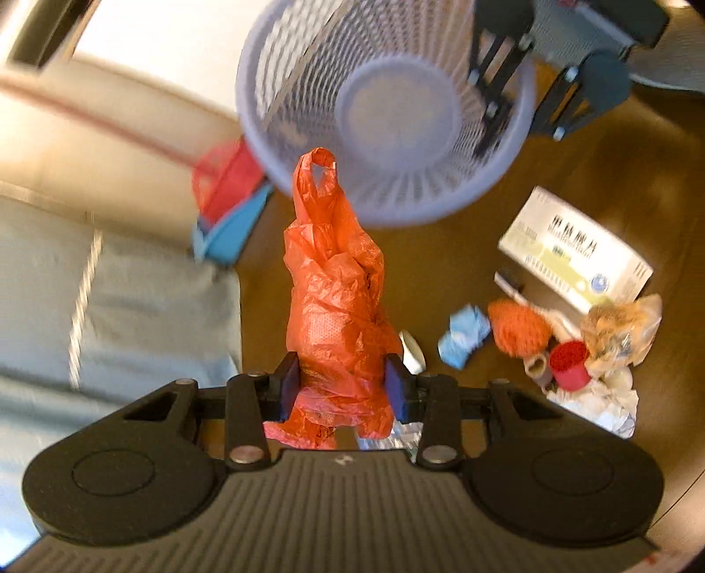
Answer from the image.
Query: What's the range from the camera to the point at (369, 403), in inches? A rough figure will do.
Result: approximately 5 inches
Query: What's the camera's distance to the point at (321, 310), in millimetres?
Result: approximately 135 millimetres
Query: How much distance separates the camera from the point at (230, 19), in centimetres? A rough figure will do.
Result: approximately 48 centimetres
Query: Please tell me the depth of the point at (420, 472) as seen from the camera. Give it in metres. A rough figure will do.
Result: approximately 0.06 metres
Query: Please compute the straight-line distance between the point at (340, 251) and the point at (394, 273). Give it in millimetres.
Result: approximately 296 millimetres
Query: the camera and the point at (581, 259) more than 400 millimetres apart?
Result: no
